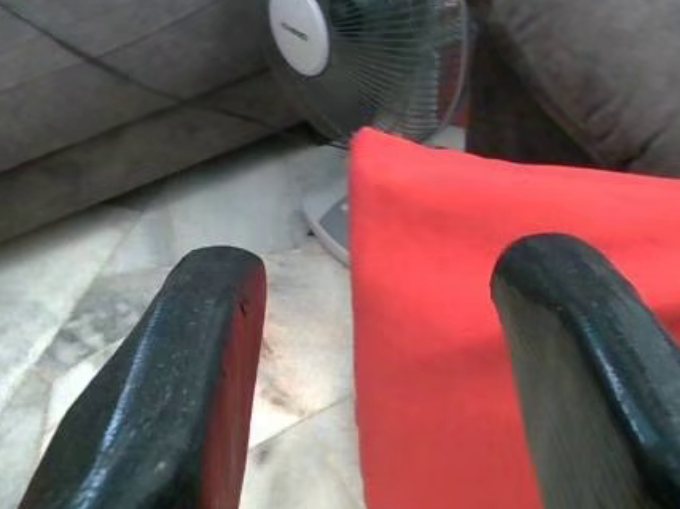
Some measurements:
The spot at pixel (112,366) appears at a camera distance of 7 cm.
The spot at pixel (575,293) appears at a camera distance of 8 cm.
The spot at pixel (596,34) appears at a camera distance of 41 cm.
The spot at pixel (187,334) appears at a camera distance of 7 cm.
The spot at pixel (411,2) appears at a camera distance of 63 cm.
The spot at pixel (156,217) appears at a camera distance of 101 cm.
